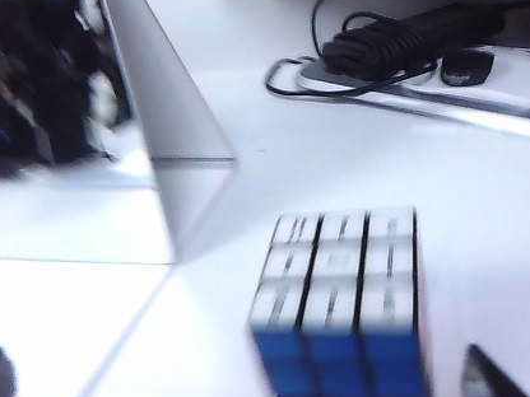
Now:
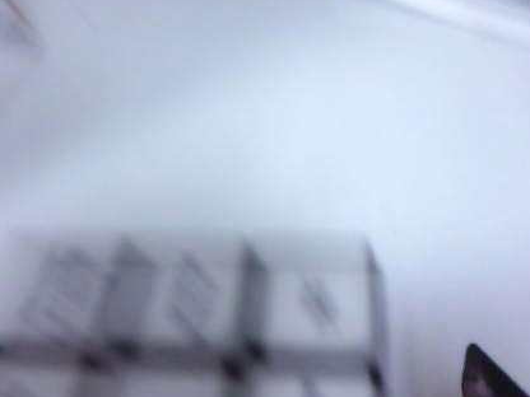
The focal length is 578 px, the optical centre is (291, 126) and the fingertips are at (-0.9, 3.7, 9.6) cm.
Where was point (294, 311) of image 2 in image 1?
[383, 227]
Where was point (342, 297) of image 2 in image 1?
[400, 222]
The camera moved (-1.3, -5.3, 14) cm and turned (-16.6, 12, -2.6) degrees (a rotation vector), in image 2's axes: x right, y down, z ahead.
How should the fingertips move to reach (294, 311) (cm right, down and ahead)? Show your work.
Match in image 1: (383, 227)
Lens distortion: small
Without the rotation = (383, 227) rotated by (16.6, -12, 2.6) degrees = (259, 59)
Shift in y = 59 − 311 = -252 px
Pixels from centre = 59 − 126 = -67 px
Depth = (focal length × move down − pixels from centre × move ahead) / shift = (578 × (-5.3) − (-67) × 14) / (-252) = (-3063.4 − (-938)) / (-252) = -2125.4 / (-252) = 8.4 cm
Right of the camera = (x − centre x) × depth / focal length = (294 − 291) × 8.4 / 578 = 0.0 cm
Down from the camera = (y − centre y) × depth / focal length = (311 − 126) × 8.4 / 578 = 2.7 cm
Offset = (right, down, depth) − fingertips = (0.0, 2.7, 8.4) − (-0.9, 3.7, 9.6) = (0.9, -1.0, -1.2) cm
Between the fingers? maybe
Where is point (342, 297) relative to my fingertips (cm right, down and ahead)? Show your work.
Match in image 1: (400, 222)
Lens distortion: small
Without the rotation = (400, 222) rotated by (16.6, -12, 2.6) degrees = (276, 55)
Shift in y = 55 − 297 = -242 px
Pixels from centre = 55 − 126 = -71 px
Depth = (focal length × move down − pixels from centre × move ahead) / shift = (578 × (-5.3) − (-71) × 14) / (-242) = (-3063.4 − (-994)) / (-242) = -2069.4 / (-242) = 8.6 cm
Right of the camera = (x − centre x) × depth / focal length = (342 − 291) × 8.6 / 578 = 0.8 cm
Down from the camera = (y − centre y) × depth / focal length = (297 − 126) × 8.6 / 578 = 2.5 cm
Offset = (right, down, depth) − fingertips = (0.8, 2.5, 8.6) − (-0.9, 3.7, 9.6) = (1.7, -1.2, -1.0) cm
Between the fingers? maybe
